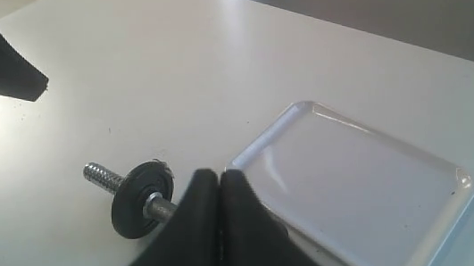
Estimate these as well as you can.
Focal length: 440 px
1. What distance separates the single plate from the camera in inches? Roughly is fine.
20
2. Tell me if the tray is wider than 5 inches.
yes
3. Looking at this photo, what's the depth of the tray in inches? Roughly is fine.
21
